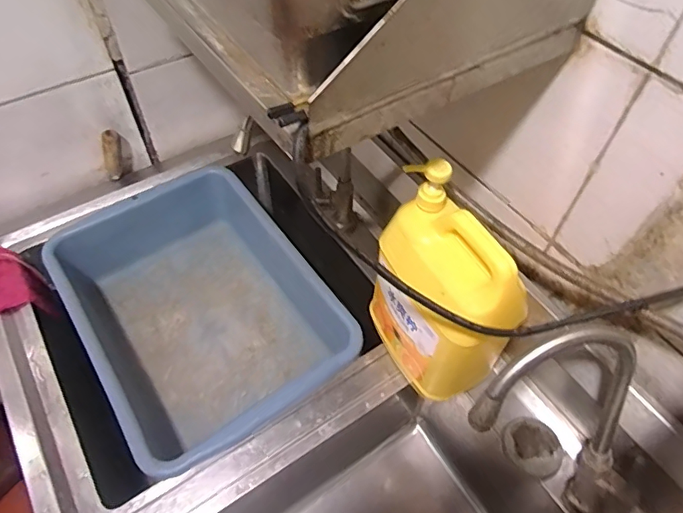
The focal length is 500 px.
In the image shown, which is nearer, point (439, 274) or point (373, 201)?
point (439, 274)

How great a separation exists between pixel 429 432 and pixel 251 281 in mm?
455

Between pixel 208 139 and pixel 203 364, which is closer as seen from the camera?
pixel 203 364

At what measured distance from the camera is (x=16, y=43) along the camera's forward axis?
0.748 metres

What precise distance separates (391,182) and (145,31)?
0.486 metres

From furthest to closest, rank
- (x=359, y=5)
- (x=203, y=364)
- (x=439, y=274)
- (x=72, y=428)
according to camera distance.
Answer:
(x=203, y=364) → (x=72, y=428) → (x=439, y=274) → (x=359, y=5)

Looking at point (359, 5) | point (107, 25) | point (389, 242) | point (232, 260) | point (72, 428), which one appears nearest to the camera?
point (359, 5)

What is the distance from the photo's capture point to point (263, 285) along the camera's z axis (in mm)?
1009

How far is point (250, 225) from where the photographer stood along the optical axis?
106.7 cm

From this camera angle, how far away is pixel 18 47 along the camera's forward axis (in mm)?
753

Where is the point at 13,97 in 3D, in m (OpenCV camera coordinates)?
(-0.522, -0.254, 0.793)

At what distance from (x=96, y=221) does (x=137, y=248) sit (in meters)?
0.109

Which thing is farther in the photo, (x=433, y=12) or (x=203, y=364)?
(x=203, y=364)

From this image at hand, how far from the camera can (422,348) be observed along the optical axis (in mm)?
628

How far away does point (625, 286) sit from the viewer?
58.2 cm

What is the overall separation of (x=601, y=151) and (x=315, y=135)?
0.345 metres

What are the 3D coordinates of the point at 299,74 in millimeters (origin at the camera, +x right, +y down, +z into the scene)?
(-32, -140, 383)

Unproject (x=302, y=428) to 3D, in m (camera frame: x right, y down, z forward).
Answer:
(-0.055, 0.244, 0.708)

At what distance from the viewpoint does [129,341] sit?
0.945m

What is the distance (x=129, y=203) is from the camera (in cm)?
94.9

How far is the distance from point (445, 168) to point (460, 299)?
146 millimetres

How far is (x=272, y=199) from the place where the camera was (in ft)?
3.662

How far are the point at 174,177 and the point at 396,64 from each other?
715 mm
